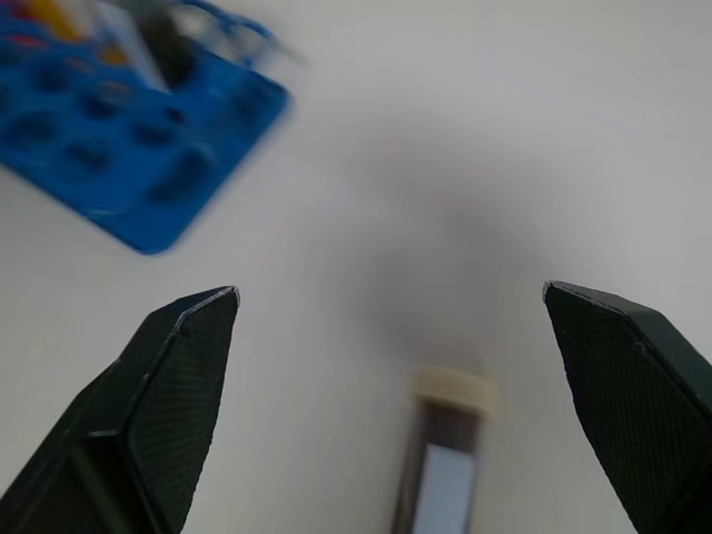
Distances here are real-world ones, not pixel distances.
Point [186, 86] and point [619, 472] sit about 23.4 cm from each other.
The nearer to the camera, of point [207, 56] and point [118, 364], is point [118, 364].
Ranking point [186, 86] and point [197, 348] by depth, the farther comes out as point [186, 86].
